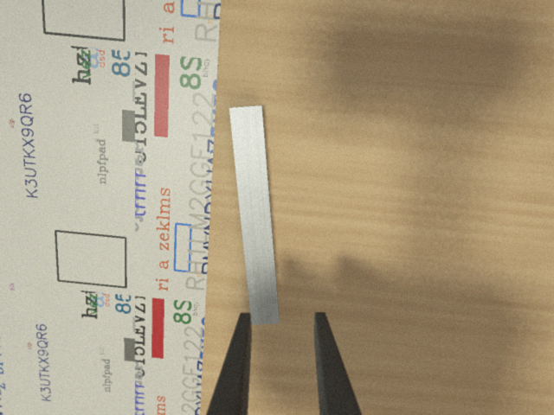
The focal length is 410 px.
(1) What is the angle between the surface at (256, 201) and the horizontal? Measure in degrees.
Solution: 0
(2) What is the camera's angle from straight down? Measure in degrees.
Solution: 16
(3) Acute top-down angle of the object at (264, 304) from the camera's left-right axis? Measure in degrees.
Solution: 86
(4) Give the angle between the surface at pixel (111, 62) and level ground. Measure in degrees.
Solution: 0
